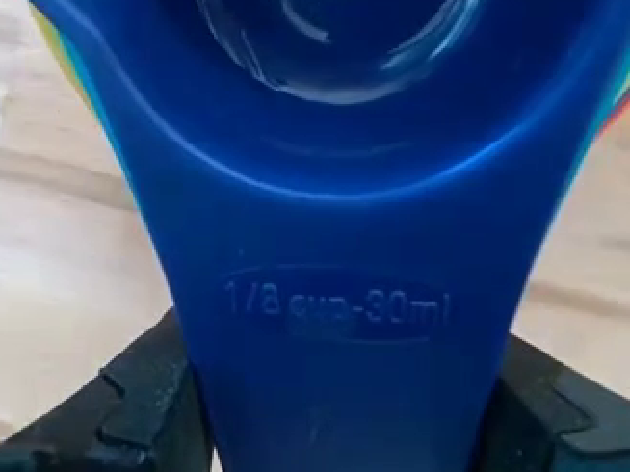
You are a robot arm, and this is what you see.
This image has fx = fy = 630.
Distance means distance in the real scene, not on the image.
The vector from point (162,191) to point (56,220) has a length of 142 millimetres.
Between point (56,220) and point (162,191), the lens is nearest to point (162,191).
distance from point (64,320) to point (399,432) is roughly 154 millimetres
Relative to the camera, point (149,62) sits at a depth of 63 millimetres.
Looking at point (64,320) and point (183,155), the one further back is point (64,320).
